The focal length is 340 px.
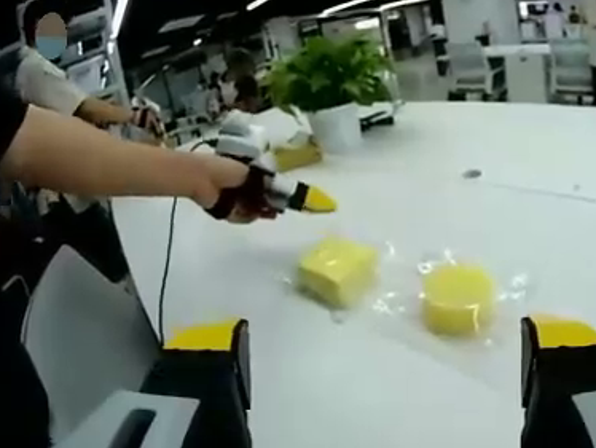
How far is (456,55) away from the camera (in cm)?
288.6

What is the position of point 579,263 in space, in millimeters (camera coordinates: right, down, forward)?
(325, 62, 297)

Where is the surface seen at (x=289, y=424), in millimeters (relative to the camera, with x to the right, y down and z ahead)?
(-20, 189, 279)

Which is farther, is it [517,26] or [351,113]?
[517,26]

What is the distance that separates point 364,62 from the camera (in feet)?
2.608

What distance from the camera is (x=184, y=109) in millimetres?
5603

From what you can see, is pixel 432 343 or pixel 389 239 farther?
pixel 389 239

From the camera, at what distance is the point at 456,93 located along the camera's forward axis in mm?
3107

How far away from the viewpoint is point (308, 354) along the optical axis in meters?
0.351

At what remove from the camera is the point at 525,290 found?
0.308 m

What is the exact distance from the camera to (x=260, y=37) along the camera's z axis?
16.944 feet

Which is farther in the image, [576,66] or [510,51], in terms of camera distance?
[510,51]

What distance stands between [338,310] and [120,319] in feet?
1.056

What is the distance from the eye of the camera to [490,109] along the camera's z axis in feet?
3.031

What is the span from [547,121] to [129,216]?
49.63 inches

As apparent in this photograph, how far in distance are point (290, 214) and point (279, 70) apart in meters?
0.456

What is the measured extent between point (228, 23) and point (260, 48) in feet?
2.547
